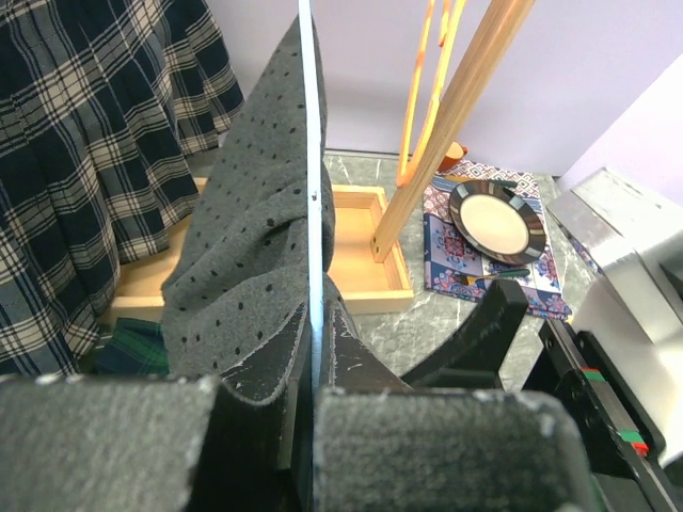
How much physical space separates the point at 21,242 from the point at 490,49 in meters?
0.489

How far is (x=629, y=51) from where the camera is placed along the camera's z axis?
0.792 metres

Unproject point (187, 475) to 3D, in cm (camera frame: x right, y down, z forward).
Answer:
(-1.2, 1.6, 3.1)

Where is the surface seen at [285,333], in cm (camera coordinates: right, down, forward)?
(-1.4, 1.9, 10.6)

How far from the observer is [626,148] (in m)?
0.918

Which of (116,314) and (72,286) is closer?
(72,286)

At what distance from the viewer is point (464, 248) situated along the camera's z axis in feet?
2.721

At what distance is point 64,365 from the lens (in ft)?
1.349

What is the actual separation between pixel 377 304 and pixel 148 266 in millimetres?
359

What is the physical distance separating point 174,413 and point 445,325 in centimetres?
72.6

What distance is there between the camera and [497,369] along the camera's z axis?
0.611ft

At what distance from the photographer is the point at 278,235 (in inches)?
8.37

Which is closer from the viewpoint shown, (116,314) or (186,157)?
(116,314)

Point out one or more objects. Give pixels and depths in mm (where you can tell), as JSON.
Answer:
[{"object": "thin blue hanger bar", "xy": [310, 160]}, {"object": "skirt", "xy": [251, 245], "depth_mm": 221}]

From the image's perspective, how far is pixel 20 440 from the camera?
3.1cm

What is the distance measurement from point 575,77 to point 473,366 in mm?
871

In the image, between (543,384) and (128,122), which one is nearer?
(543,384)

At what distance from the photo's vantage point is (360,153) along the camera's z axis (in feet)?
3.032
